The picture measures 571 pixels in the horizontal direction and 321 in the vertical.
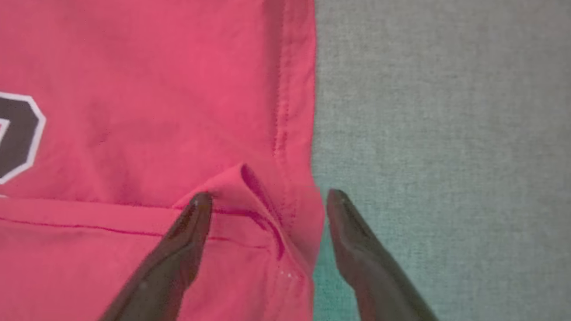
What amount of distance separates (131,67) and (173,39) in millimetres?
23

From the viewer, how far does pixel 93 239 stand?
11.4 centimetres

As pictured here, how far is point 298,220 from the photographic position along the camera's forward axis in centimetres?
12.4

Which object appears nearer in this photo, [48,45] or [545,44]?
[48,45]

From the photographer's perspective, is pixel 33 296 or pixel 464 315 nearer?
pixel 33 296

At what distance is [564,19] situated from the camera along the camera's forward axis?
15.5 centimetres

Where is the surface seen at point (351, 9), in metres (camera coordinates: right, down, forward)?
(0.032, -0.074, 0.146)

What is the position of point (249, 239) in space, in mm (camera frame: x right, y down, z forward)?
(-16, 34, 122)

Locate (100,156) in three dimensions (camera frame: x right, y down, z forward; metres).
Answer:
(-0.081, -0.002, 0.120)

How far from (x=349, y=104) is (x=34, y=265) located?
15.9 centimetres

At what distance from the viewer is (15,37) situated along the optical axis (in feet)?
0.41

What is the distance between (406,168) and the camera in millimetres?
138

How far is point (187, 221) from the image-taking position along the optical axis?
0.09 m

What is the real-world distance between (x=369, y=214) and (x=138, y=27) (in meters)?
0.14

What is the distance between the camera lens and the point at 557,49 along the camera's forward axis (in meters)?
0.15

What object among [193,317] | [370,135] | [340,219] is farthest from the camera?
[370,135]

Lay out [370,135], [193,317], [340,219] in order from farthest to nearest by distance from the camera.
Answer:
[370,135] > [193,317] > [340,219]

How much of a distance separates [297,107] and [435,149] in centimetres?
6.8

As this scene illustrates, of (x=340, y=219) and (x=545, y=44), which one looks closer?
(x=340, y=219)

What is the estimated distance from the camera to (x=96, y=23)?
0.13 m

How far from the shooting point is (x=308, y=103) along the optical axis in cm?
13.6

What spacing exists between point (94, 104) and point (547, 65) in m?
0.22

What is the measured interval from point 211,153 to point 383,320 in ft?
0.29
